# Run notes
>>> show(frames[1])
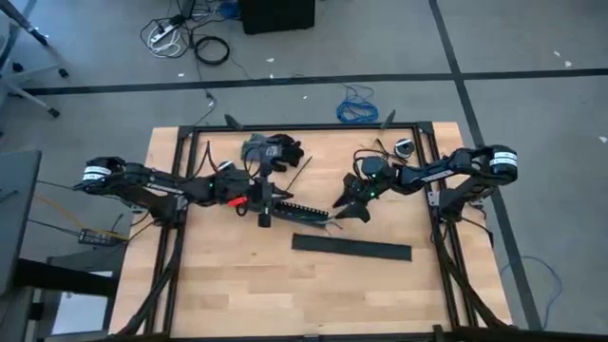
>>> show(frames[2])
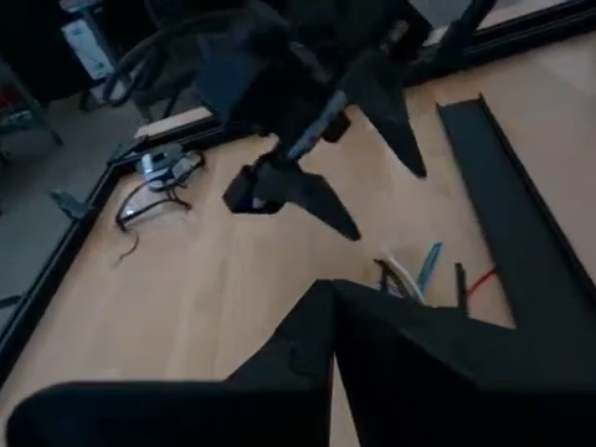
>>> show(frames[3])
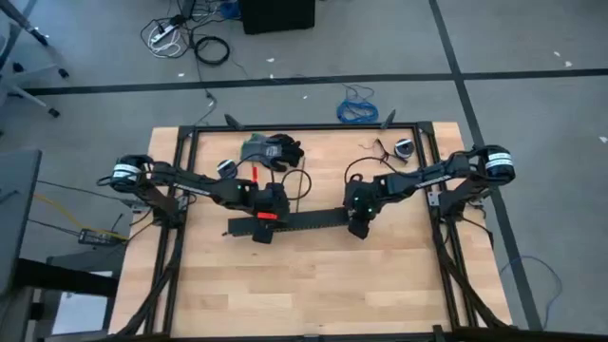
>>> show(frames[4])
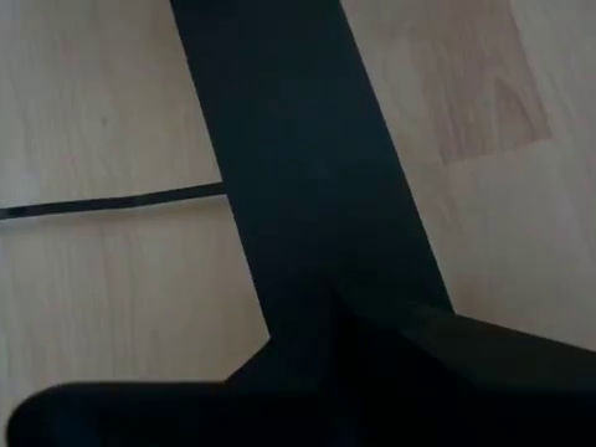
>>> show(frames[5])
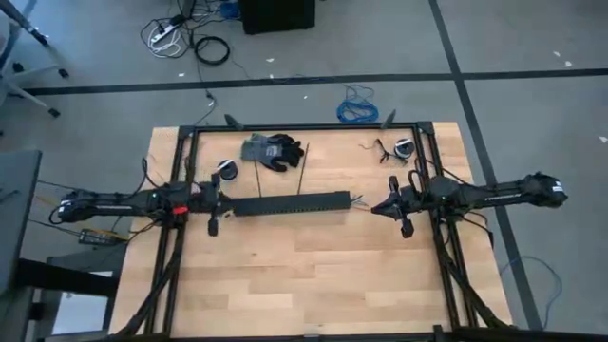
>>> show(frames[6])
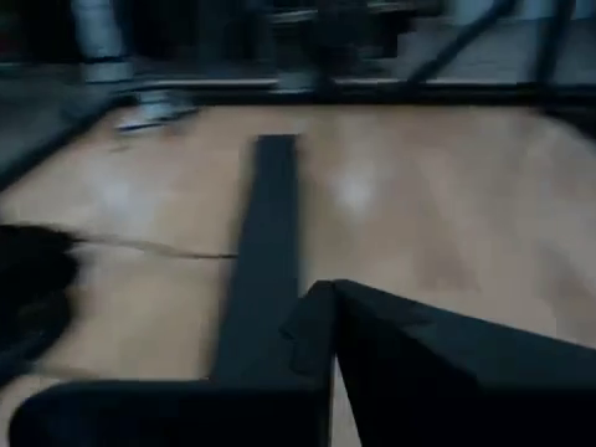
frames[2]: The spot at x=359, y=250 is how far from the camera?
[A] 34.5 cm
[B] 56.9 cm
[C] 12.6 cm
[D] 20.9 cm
[A]
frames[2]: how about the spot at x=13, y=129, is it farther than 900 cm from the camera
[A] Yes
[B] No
[B]
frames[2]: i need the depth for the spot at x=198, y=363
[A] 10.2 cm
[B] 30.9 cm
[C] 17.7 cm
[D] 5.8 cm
[B]
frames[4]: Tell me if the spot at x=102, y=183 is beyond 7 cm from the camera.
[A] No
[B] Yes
[B]
